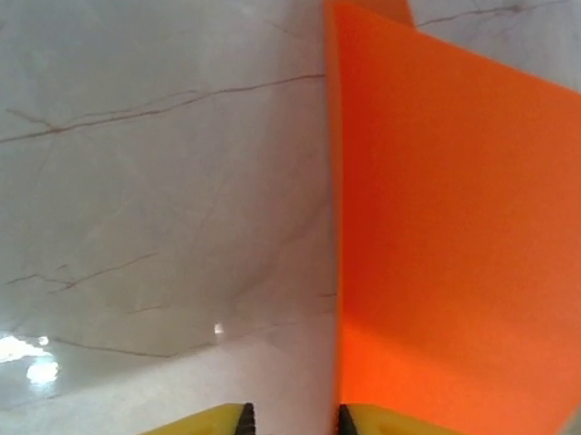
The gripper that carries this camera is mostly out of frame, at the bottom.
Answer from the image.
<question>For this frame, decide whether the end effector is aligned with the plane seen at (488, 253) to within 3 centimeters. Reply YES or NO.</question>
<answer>NO</answer>
